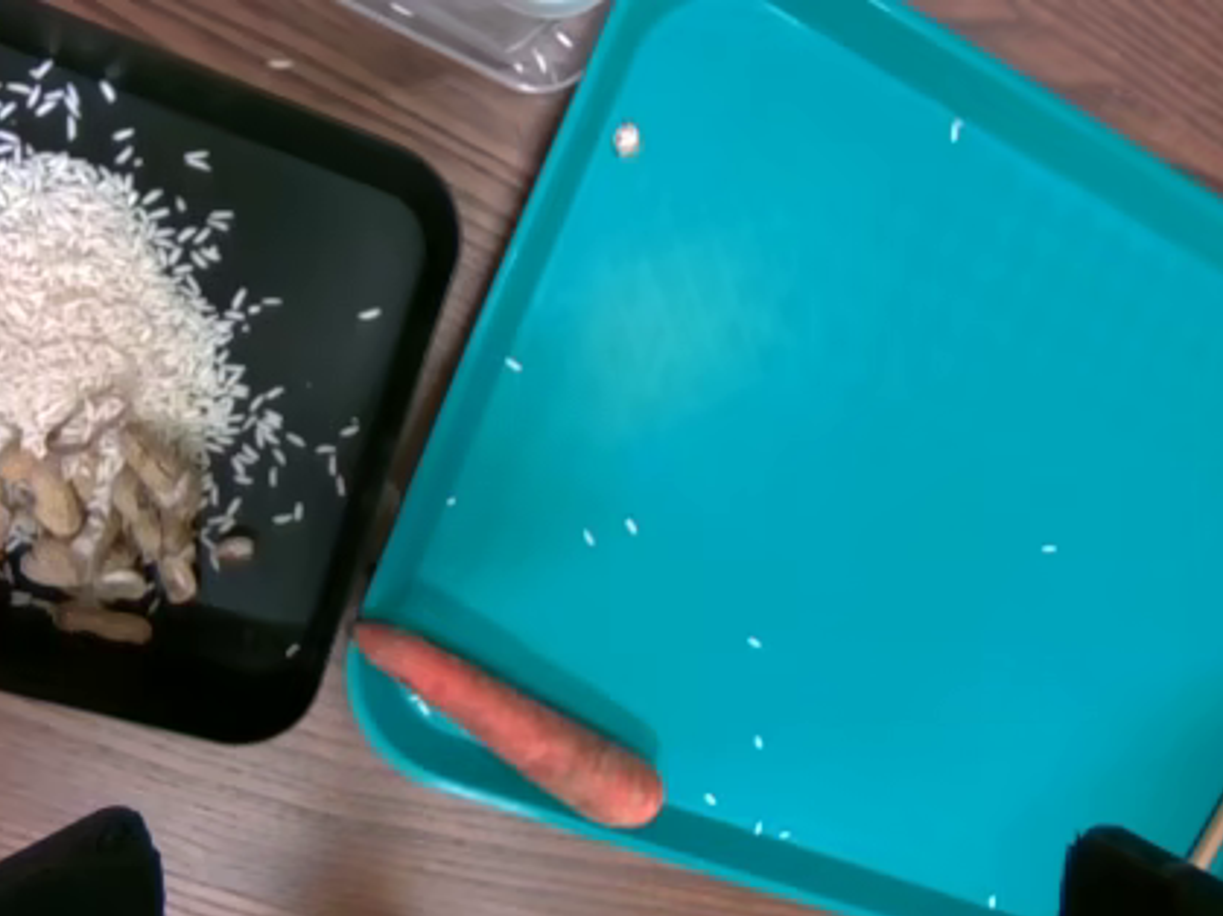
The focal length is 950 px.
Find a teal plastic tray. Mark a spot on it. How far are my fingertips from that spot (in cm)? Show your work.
Where the fingertips would meet: at (604, 863), depth ≈ 9.5 cm
Teal plastic tray: at (932, 447), depth ≈ 35.0 cm
Ahead = object depth - fingertip depth = 35.0 - 9.5 = 25.5 cm
Right of the fingertips ≈ 11.8 cm
Down from the fingertips ≈ -6.3 cm
Distance = sqrt(ahead^2 + right^2 + down^2) = sqrt(25.5^2 + 11.8^2 + (-6.3)^2) = 28.8 cm
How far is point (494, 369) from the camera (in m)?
0.31
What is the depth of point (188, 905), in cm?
34.1
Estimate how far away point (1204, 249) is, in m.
0.35
